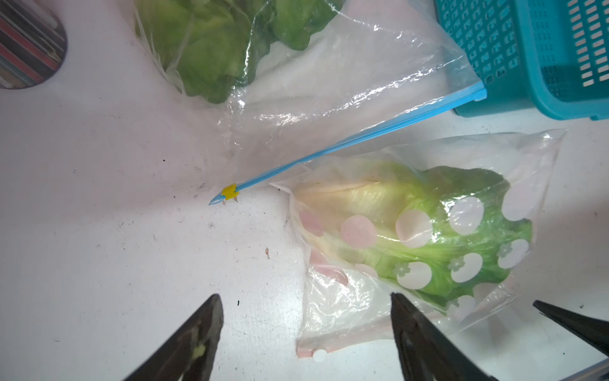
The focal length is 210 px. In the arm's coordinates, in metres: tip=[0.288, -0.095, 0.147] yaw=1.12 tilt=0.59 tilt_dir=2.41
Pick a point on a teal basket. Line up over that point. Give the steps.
Teal basket: pixel (521, 72)
Going straight down, the gripper lands at: (282, 251)
Offset right in the picture ≈ 0.194 m
Offset up in the picture ≈ 0.150 m
Picture right, in the arm's axes = (cos(yaw), sin(yaw)) = (cos(1.12), sin(1.12)) = (0.436, 0.900)
Picture up, in the arm's axes = (-sin(yaw), cos(yaw)) = (-0.900, 0.436)
Move = offset right × picture right + offset up × picture up = 0.194 × (0.436, 0.900) + 0.150 × (-0.900, 0.436) = (-0.050, 0.240) m
Target = tip + move = (0.288, -0.095) + (-0.050, 0.240) = (0.238, 0.145) m
Distance to move = √((-0.050)² + 0.240²) = 0.245 m
Lined up already (within 0.02 m)? 0.245 ≥ 0.02, so no
